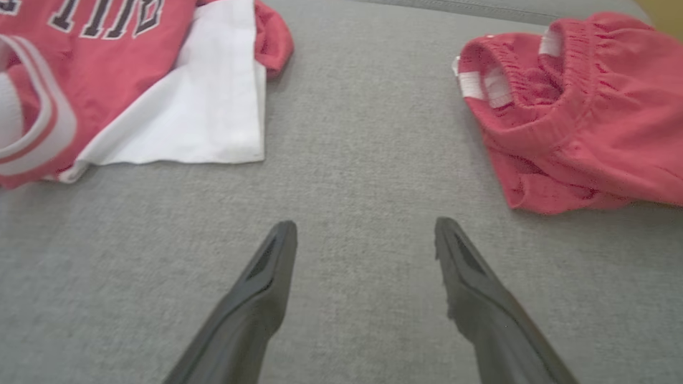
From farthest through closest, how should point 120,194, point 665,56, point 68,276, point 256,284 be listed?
point 665,56 → point 120,194 → point 68,276 → point 256,284

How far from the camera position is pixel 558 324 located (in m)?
0.141

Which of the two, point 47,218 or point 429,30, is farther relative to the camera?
point 429,30

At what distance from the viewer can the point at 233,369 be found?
6.5 cm

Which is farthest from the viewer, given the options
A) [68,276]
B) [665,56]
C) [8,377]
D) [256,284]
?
[665,56]

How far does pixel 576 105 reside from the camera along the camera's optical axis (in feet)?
0.524

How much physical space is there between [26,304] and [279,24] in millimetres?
225

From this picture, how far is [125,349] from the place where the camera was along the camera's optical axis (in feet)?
0.445

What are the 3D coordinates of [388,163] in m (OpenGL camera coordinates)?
(0.026, 0.016, -0.193)

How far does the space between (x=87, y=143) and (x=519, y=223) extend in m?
0.223

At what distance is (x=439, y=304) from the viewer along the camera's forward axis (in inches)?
5.75

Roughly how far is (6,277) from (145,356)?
0.246ft

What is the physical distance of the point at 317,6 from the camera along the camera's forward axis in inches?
14.11

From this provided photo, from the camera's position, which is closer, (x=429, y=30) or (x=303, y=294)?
(x=303, y=294)

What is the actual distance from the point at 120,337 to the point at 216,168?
0.088 metres

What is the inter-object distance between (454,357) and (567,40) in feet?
0.588

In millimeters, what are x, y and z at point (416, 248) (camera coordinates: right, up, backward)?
(35, -27, -161)

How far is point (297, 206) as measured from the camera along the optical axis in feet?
0.572

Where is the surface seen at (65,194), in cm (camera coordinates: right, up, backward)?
(-13.6, -0.1, -17.7)

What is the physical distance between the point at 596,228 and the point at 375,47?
0.674ft

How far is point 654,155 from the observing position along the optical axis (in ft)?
0.503

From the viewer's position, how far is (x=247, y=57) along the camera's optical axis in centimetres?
21.0
